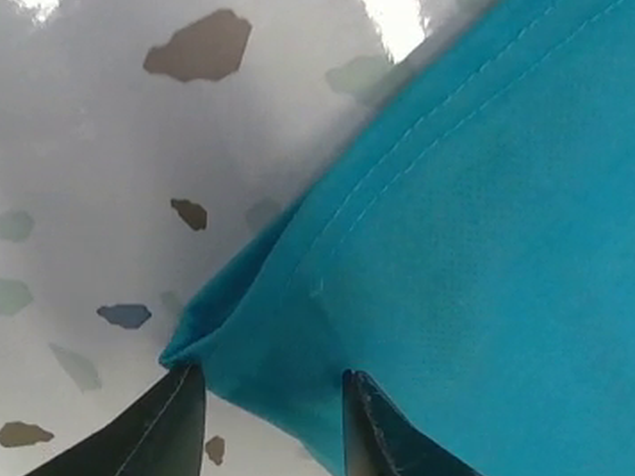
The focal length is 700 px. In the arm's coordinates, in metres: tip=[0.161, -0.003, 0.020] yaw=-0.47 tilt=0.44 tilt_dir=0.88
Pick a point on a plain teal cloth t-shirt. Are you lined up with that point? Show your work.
Plain teal cloth t-shirt: at (589, 246)
Spot straight below the gripper: (267, 357)
Error right in the picture ≈ 0.073 m
Error up in the picture ≈ 0.024 m
Picture right, in the arm's axes = (cos(yaw), sin(yaw)) = (cos(-0.47), sin(-0.47)) = (0.892, -0.453)
Picture up, in the arm's axes = (-sin(yaw), cos(yaw)) = (0.453, 0.892)
Move = error right × picture right + error up × picture up = 0.073 × (0.892, -0.453) + 0.024 × (0.453, 0.892) = (0.076, -0.012) m
New position = tip + move = (0.161, -0.003) + (0.076, -0.012) = (0.237, -0.015) m
Distance to move = √(0.076² + (-0.012)²) = 0.077 m
Lined up (within 0.02 m)? 0.077 ≥ 0.02, so no
